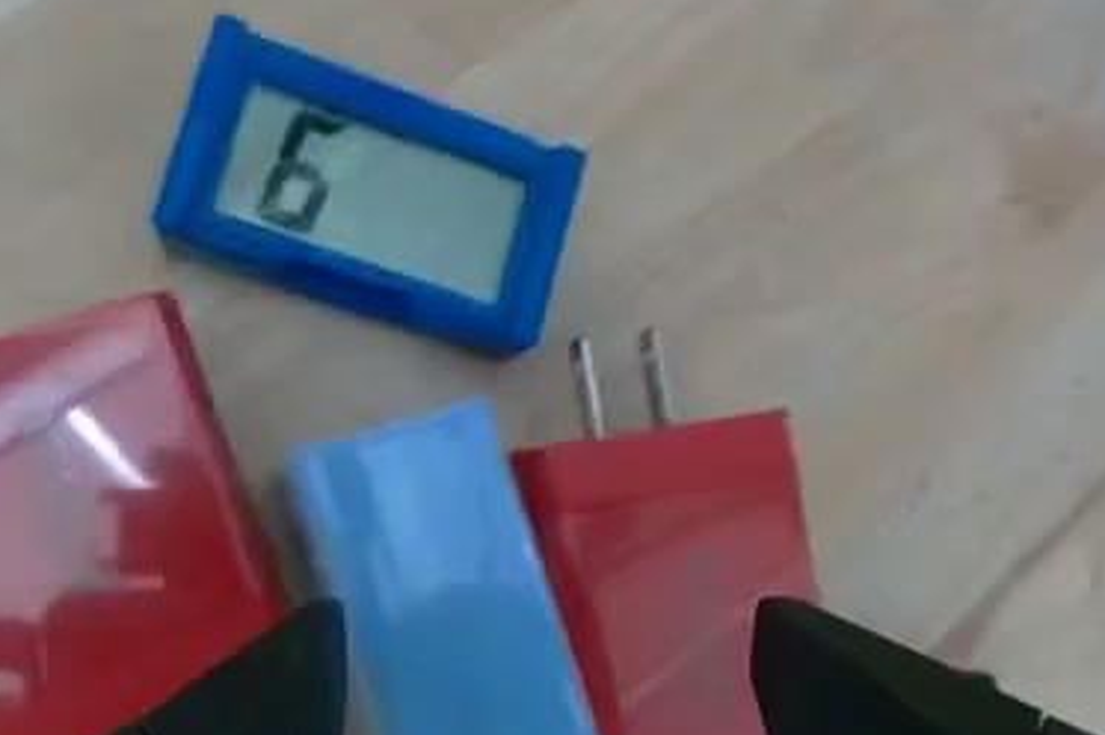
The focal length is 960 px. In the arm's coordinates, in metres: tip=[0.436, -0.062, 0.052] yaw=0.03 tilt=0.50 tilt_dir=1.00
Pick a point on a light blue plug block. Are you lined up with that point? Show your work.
Light blue plug block: at (466, 680)
Going straight down, the gripper lands at: (521, 624)
Offset right in the image ~ -0.007 m
Offset up in the image ~ -0.007 m
Image right, in the arm's axes = (cos(yaw), sin(yaw)) = (cos(0.03), sin(0.03)) = (1.000, 0.030)
Image up, in the arm's axes = (-sin(yaw), cos(yaw)) = (-0.030, 1.000)
Move = offset right * image right + offset up * image up = -0.007 * (1.000, 0.030) + (-0.007) * (-0.030, 1.000) = (-0.007, -0.007) m
Goal = tip + move = (0.436, -0.062) + (-0.007, -0.007) = (0.429, -0.069) m
Distance to move = sqrt((-0.007)**2 + (-0.007)**2) = 0.010 m
Lined up (within 0.02 m)? 0.010 < 0.02, so yes
